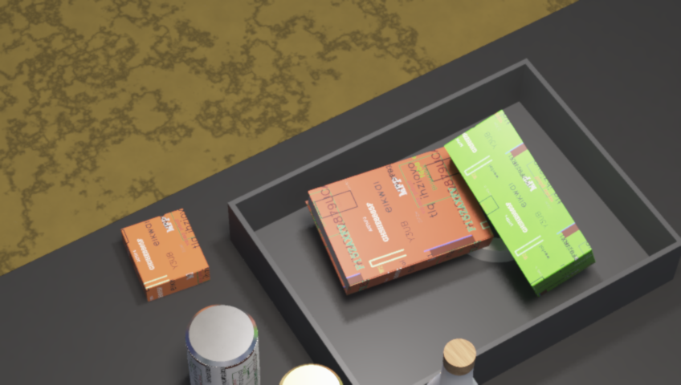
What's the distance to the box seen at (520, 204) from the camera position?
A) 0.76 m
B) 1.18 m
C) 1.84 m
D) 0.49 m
C) 1.84 m

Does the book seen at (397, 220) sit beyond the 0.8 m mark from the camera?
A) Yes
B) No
A) Yes

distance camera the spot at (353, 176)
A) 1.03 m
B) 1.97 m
B) 1.97 m

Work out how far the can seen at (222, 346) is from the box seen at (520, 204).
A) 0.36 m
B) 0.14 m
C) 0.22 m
A) 0.36 m

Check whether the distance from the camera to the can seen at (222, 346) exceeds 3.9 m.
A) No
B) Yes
A) No

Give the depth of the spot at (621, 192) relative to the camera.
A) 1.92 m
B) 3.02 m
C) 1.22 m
A) 1.92 m

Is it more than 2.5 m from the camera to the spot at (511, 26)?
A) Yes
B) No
A) Yes

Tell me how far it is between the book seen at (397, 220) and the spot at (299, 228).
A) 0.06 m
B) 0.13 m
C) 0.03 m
B) 0.13 m

